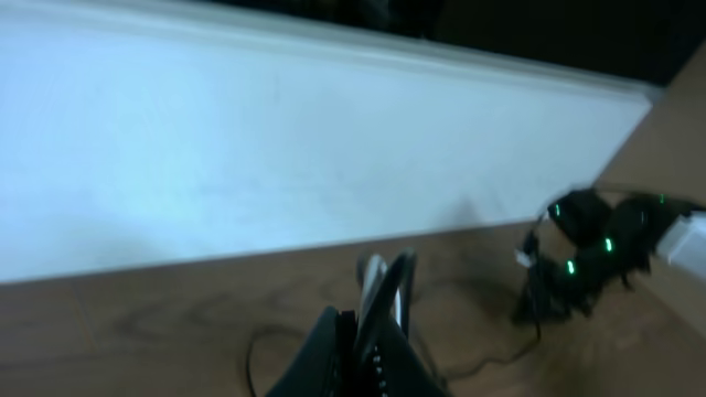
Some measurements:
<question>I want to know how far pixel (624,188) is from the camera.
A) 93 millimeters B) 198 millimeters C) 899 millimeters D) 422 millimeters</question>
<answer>C</answer>
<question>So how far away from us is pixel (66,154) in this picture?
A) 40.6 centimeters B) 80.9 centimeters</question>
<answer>A</answer>
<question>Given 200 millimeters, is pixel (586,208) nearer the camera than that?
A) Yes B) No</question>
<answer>B</answer>
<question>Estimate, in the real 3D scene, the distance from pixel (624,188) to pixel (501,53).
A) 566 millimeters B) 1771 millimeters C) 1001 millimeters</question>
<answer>A</answer>
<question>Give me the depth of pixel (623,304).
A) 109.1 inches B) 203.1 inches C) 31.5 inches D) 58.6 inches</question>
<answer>C</answer>
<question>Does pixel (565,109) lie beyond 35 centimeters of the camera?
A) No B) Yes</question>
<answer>B</answer>
